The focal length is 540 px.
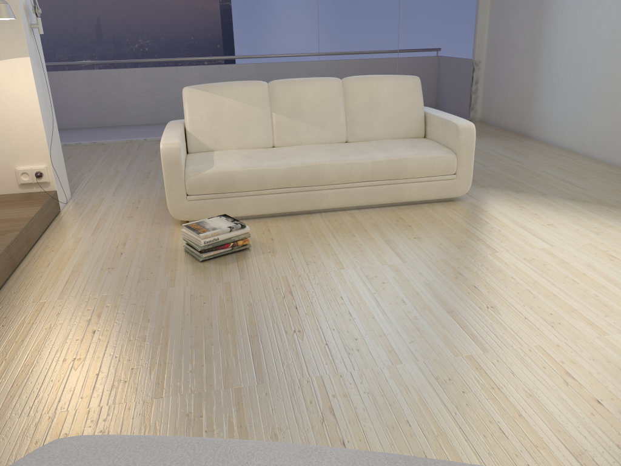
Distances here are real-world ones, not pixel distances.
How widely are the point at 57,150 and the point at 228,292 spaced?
7.22 feet

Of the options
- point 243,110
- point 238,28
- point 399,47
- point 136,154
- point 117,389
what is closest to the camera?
point 117,389

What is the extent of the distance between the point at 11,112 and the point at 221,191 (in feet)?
5.12

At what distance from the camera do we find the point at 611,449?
1.63 meters

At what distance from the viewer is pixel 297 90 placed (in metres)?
4.08

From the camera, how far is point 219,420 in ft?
5.92

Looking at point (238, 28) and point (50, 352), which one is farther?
point (238, 28)

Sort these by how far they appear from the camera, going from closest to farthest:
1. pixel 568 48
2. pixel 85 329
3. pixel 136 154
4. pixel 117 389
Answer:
pixel 117 389 → pixel 85 329 → pixel 568 48 → pixel 136 154

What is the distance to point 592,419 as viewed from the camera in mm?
1759

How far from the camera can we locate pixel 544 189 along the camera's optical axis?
4.17 m

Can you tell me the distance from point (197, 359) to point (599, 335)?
1.65 m

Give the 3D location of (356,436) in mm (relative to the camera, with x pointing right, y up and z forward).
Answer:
(148, -649, 1715)

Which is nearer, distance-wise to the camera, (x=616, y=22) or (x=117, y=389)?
(x=117, y=389)

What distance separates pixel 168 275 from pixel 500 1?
547 cm

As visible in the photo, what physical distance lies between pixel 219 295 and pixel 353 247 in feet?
2.96

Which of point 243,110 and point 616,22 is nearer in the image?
point 243,110

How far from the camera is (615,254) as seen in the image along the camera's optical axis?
2981mm

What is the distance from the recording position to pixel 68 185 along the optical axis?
4.25 m

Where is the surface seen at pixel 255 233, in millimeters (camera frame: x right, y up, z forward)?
(-354, -6, 3433)

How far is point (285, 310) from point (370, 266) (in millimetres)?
647

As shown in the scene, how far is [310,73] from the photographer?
21.4ft

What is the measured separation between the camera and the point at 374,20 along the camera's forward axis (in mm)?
6448

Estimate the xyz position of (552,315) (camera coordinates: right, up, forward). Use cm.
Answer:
(107, -37, 238)
